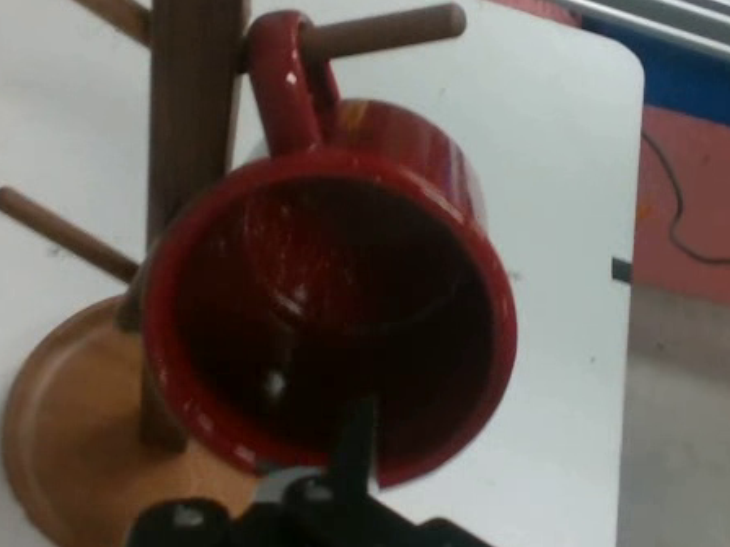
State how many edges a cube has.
Twelve edges
is the mug at column 312, row 293 more distant from the lens than the surface at column 8, row 534
no
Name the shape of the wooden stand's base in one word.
Round
Report the depth value at the surface at column 28, row 62. A rough figure will do.
60 centimeters
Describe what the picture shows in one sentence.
A red mug hangs by its handle from a peg on a wooden stand on a white table, with a dark gripper at the bottom edge of the view.
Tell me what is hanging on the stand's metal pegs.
The pegs are wooden; a mug hangs there.
